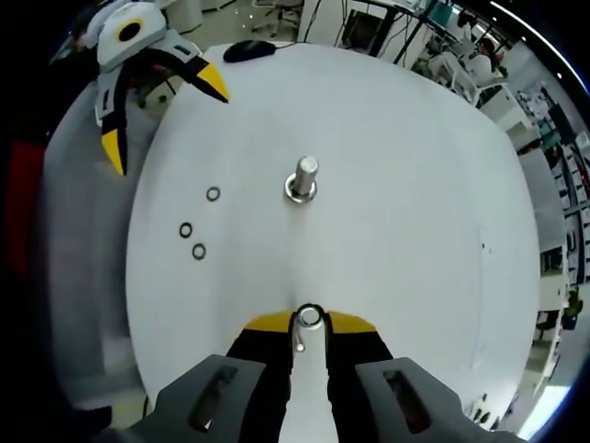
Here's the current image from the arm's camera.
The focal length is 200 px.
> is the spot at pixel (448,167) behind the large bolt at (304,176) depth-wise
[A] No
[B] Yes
B
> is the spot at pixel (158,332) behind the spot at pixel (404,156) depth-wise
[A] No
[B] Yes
A
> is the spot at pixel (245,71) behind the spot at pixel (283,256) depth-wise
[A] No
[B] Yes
B
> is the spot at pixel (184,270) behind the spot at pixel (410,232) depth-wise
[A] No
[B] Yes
A
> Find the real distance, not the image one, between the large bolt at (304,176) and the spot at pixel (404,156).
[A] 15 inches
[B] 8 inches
B
